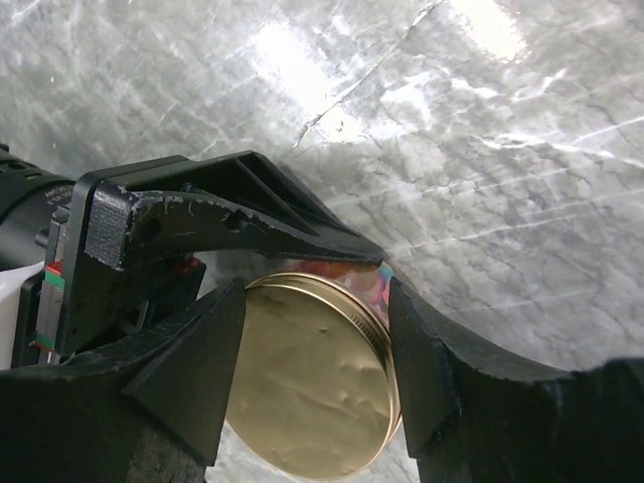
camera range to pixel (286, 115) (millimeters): 197
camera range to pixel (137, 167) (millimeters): 119
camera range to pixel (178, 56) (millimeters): 214
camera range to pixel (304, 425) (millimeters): 152
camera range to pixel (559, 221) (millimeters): 159
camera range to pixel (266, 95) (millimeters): 198
